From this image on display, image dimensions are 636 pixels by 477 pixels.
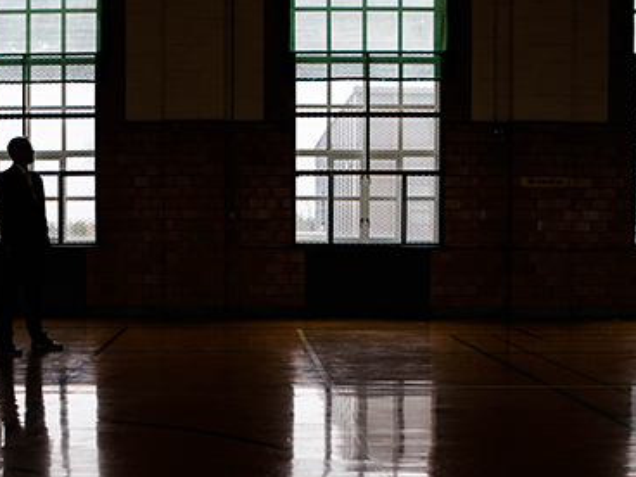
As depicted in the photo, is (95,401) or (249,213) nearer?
(95,401)

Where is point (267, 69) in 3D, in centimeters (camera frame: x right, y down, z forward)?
(-67, -219, 1099)

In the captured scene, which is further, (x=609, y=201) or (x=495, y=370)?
(x=609, y=201)

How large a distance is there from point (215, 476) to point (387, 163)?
8147mm

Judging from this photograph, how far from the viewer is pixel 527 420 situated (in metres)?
4.79

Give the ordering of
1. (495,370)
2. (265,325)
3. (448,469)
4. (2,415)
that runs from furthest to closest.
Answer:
1. (265,325)
2. (495,370)
3. (2,415)
4. (448,469)

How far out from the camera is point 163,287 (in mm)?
10885

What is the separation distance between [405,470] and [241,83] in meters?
8.01

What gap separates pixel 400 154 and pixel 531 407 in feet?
21.0

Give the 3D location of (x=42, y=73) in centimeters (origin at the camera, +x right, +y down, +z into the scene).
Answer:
(-364, -219, 1079)

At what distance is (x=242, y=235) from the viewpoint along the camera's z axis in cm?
1099

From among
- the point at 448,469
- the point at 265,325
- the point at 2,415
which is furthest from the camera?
the point at 265,325

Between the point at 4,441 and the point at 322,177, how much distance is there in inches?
300

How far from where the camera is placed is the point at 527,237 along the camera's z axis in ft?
37.5

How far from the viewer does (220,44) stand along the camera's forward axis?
1088 cm

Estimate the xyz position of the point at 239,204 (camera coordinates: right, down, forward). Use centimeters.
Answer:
(-103, -44, 1095)

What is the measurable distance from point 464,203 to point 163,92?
4.18 m

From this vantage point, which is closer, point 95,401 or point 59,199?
point 95,401

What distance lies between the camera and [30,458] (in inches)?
140

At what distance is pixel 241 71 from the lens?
10925mm

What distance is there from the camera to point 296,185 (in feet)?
36.3

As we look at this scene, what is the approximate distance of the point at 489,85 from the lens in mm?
11379

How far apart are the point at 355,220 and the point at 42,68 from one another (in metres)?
4.60
